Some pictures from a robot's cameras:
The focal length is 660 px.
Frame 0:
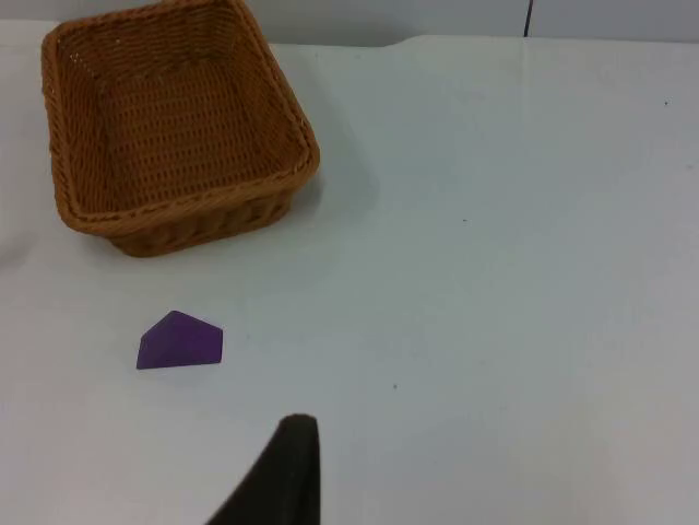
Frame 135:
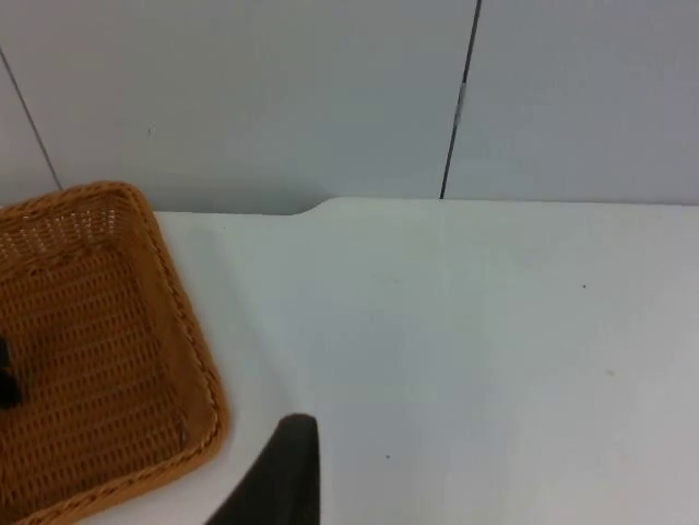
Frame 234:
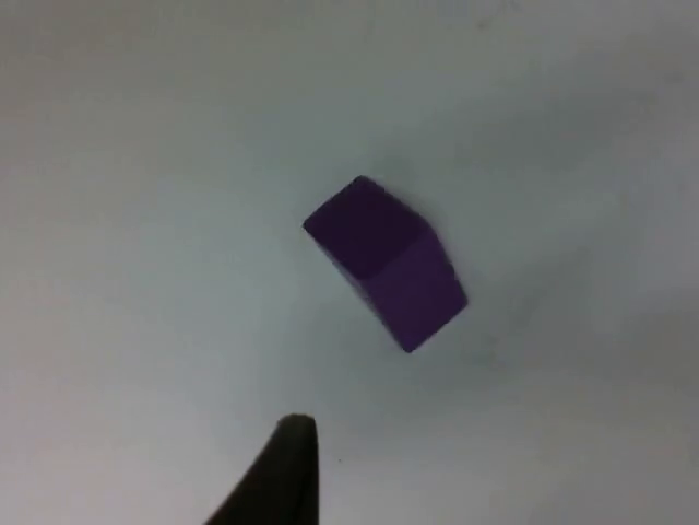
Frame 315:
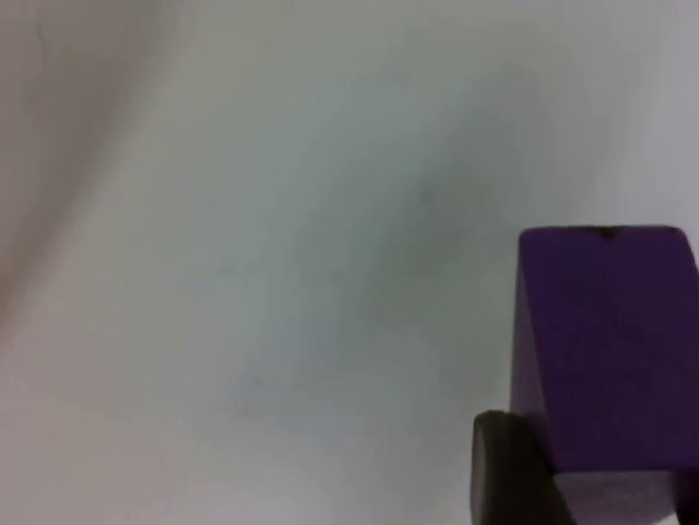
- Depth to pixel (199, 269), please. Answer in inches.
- 12.6 in
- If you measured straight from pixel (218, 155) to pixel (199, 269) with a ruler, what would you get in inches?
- 2.3 in
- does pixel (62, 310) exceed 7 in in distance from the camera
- Yes
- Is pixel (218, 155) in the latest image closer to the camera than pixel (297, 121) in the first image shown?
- Yes
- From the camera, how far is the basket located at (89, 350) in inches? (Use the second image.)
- 22.6 in
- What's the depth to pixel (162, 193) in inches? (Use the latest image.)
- 12.9 in
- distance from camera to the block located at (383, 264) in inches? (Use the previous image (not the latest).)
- 8.5 in
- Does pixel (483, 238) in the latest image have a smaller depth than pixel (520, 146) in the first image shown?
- Yes
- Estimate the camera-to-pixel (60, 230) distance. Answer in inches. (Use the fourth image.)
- 12.6 in
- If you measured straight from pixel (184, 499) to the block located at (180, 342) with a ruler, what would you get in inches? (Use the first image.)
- 4.6 in
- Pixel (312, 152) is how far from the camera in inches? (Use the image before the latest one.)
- 9.2 in
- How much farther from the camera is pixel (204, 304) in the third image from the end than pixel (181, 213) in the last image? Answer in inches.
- 11.4 in
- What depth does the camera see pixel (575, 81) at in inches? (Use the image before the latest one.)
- 9.8 in
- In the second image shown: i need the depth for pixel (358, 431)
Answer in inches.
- 21.1 in
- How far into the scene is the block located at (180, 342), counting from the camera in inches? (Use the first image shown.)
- 18.7 in
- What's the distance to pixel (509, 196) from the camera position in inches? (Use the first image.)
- 22.3 in
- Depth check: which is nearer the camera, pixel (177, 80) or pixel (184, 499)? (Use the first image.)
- Pixel (184, 499)
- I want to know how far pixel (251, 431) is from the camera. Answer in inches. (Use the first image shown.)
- 16.9 in
